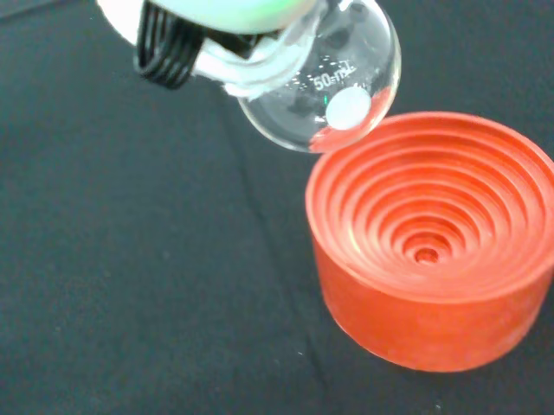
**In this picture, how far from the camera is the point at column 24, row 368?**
The distance from the camera to the point at column 24, row 368 is 23.6cm.

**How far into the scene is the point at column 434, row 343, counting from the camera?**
Relative to the camera, the point at column 434, row 343 sits at a depth of 19.7cm.

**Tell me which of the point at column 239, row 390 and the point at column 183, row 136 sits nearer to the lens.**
Comparing the point at column 239, row 390 with the point at column 183, row 136, the nearer to the camera is the point at column 239, row 390.

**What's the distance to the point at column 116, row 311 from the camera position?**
From the look of it, the point at column 116, row 311 is 24.9cm from the camera.

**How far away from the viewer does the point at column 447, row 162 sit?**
The point at column 447, row 162 has a depth from the camera of 23.1cm.

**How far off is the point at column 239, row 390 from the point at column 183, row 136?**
A straight line from the point at column 183, row 136 to the point at column 239, row 390 would be 16.5cm long.

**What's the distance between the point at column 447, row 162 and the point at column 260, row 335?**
The actual distance between the point at column 447, row 162 and the point at column 260, row 335 is close to 11.1cm.

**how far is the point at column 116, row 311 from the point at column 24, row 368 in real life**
Straight-line distance, the point at column 24, row 368 to the point at column 116, row 311: 4.5cm.

